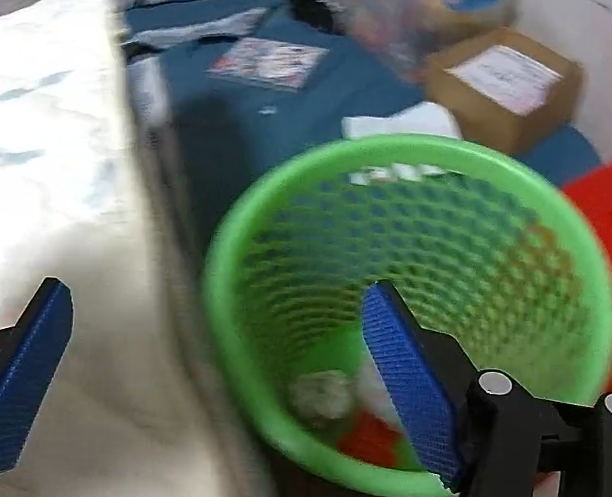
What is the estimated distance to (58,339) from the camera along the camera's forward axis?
3.81 inches

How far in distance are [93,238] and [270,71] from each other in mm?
760

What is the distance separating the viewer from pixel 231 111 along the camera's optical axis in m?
0.856

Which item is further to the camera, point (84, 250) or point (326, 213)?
point (326, 213)

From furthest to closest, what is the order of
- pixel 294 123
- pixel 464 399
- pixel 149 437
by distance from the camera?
1. pixel 294 123
2. pixel 149 437
3. pixel 464 399

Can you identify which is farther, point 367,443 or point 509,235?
point 367,443

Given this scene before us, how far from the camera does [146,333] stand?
0.746ft

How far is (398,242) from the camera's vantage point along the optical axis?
1.446ft

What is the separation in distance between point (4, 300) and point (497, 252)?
0.373 metres

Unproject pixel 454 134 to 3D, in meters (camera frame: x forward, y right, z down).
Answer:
(0.749, 0.252, -0.178)

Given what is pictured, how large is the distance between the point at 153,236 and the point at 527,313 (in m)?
0.303

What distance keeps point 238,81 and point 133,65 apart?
283mm

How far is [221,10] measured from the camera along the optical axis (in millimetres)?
1184

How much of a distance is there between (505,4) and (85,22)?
2.616 ft

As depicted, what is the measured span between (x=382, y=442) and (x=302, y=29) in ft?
3.126

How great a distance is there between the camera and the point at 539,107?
0.689 meters

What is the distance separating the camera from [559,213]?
0.320 metres

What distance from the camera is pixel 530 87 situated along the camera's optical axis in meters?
0.776

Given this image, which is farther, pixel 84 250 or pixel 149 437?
pixel 84 250

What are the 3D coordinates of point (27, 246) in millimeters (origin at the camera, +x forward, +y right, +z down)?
(260, -172, 5)

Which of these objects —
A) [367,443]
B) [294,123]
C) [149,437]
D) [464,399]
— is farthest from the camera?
[294,123]

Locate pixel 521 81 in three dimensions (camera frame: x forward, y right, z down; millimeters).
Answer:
(791, 419, -290)

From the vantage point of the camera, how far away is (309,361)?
0.492 meters
